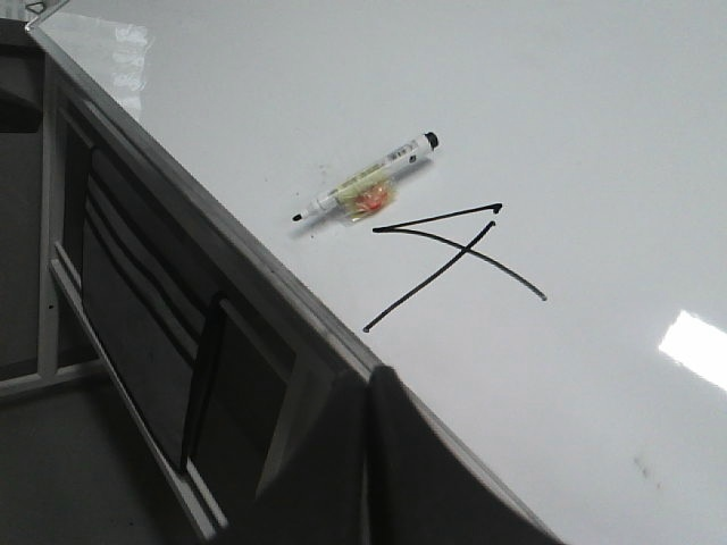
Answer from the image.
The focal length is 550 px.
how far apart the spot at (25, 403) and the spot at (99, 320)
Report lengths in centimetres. About 58.4 centimetres.
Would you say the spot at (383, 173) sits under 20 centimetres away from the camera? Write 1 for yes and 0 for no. 0
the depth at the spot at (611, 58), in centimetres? About 45.5 centimetres.
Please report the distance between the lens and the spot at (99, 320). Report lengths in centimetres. About 91.3 centimetres.
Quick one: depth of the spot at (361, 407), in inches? About 3.7 inches.
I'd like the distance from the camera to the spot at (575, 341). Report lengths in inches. About 13.5 inches.
